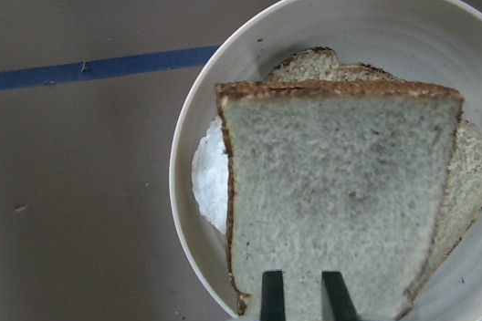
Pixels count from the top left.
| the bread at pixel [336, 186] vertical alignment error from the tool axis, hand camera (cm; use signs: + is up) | +4 |
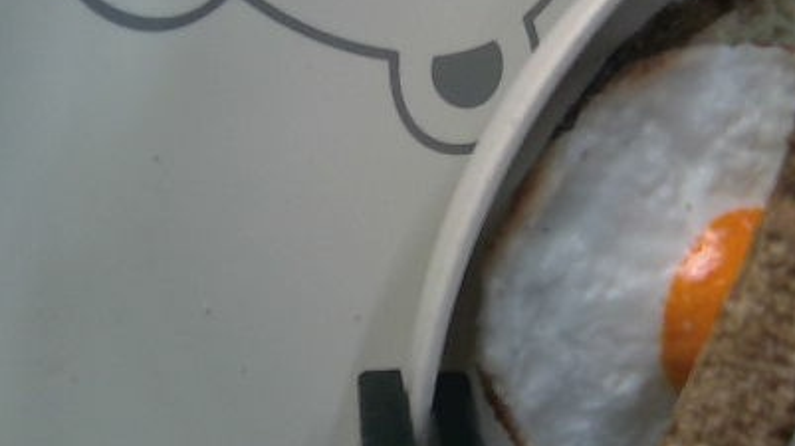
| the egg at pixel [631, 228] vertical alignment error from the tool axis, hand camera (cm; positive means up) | +3 |
